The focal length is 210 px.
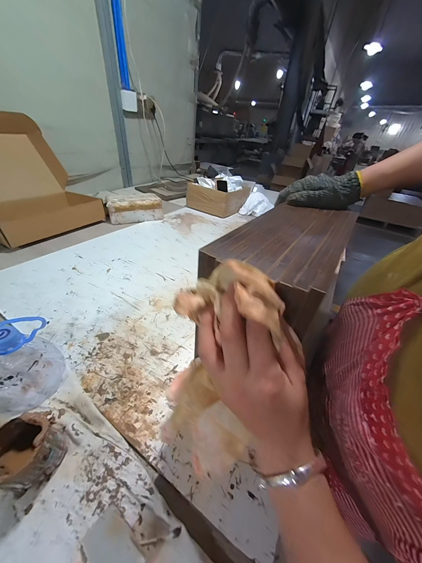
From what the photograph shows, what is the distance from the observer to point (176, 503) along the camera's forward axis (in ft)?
0.849

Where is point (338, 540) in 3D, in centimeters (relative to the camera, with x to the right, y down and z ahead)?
(10.1, 20.4, 16.2)

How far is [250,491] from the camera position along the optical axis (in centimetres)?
27.2

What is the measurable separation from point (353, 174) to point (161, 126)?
1652mm

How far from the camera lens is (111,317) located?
1.610 ft

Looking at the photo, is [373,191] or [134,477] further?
[373,191]

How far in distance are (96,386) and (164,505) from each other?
0.664ft

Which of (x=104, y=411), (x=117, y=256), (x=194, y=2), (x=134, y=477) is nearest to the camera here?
(x=134, y=477)

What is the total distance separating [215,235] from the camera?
3.061 ft

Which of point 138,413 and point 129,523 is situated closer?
point 129,523

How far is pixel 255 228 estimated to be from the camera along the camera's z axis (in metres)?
0.271

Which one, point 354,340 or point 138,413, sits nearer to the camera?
point 354,340

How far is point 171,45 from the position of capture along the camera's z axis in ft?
4.667

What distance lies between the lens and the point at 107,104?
4.161ft

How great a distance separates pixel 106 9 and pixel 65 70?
1.146 feet

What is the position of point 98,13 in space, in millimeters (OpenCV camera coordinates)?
(-553, -1310, 1006)

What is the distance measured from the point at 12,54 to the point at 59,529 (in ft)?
5.906

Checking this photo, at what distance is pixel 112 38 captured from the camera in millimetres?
1098

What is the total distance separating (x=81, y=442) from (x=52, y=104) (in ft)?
5.747

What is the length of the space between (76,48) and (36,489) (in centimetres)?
168.5

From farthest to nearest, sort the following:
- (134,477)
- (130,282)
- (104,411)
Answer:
(130,282)
(104,411)
(134,477)

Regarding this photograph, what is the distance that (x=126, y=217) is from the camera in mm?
931

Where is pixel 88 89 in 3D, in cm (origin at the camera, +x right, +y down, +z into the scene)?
(-71.2, -111.3, 119.1)
